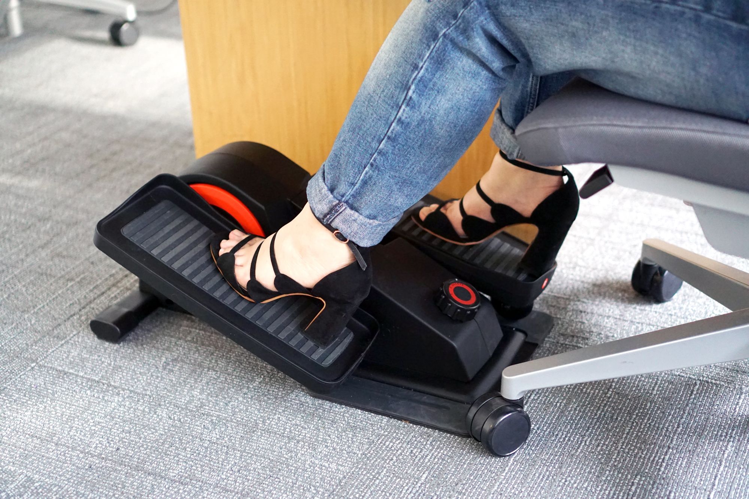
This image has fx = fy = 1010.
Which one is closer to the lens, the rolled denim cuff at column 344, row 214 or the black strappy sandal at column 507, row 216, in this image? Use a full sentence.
Comparing the rolled denim cuff at column 344, row 214 and the black strappy sandal at column 507, row 216, the smaller distance from the camera belongs to the rolled denim cuff.
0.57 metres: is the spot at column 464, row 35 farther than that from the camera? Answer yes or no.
yes
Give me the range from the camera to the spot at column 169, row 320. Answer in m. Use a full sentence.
In this image, the depth of the spot at column 169, row 320 is roughly 1.57 metres.
